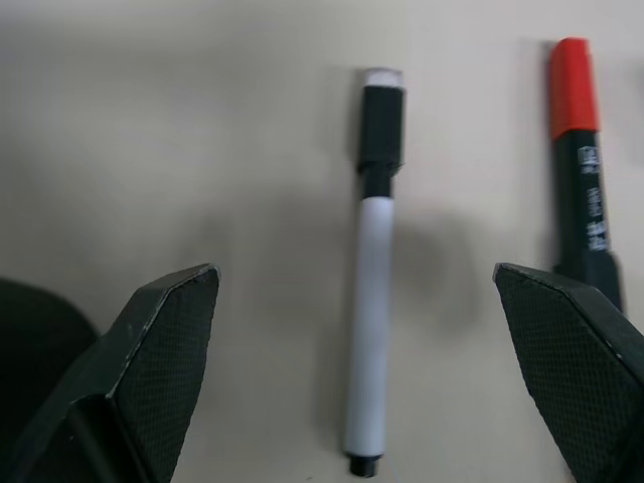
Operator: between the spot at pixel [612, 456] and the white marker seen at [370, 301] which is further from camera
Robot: The white marker seen at [370, 301]
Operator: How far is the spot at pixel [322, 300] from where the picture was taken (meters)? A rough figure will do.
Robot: ~0.12 meters
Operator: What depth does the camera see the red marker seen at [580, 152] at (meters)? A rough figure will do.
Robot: ~0.12 meters
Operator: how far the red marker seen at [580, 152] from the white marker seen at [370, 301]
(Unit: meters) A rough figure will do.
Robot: ~0.08 meters
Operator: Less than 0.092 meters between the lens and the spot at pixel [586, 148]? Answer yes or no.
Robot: No
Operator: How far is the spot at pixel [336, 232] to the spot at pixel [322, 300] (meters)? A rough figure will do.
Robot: ~0.02 meters
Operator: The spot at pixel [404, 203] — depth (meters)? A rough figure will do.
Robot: ~0.12 meters
